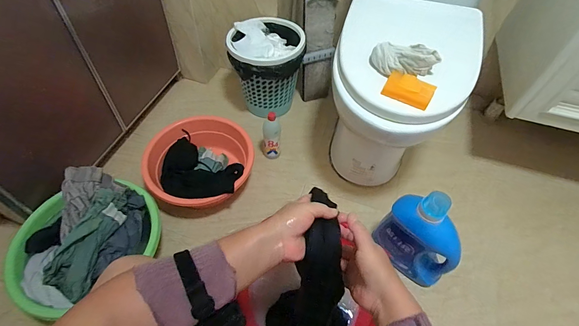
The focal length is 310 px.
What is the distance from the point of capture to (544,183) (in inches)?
41.64

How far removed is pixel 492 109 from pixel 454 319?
31.64 inches

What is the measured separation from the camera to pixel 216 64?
128.4 cm

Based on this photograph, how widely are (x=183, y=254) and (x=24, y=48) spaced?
2.488 feet

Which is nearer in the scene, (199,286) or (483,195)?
(199,286)

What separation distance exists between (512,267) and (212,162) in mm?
930

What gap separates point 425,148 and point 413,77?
1.670ft

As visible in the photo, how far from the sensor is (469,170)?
105.6cm

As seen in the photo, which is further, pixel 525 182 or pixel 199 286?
pixel 525 182

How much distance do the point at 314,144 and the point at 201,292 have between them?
2.682 feet

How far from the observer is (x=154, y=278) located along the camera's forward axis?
0.344 m

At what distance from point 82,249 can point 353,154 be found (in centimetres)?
78.7

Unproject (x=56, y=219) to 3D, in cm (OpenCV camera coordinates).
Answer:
(-62.8, 15.2, 79.5)

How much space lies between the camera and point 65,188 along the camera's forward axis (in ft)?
2.592

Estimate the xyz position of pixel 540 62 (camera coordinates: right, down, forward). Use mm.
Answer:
(617, -248, 791)

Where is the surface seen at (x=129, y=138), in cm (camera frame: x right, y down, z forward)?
(-59.0, -9.1, 109.7)

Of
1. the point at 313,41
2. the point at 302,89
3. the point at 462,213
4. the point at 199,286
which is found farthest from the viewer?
the point at 302,89

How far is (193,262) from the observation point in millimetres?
366

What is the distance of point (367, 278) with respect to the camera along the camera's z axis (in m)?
0.411

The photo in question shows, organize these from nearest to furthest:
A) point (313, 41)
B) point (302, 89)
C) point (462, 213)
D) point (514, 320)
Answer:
1. point (514, 320)
2. point (462, 213)
3. point (313, 41)
4. point (302, 89)

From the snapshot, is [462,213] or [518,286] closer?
[518,286]

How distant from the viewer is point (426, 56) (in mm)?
697

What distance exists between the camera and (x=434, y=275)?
2.671 feet
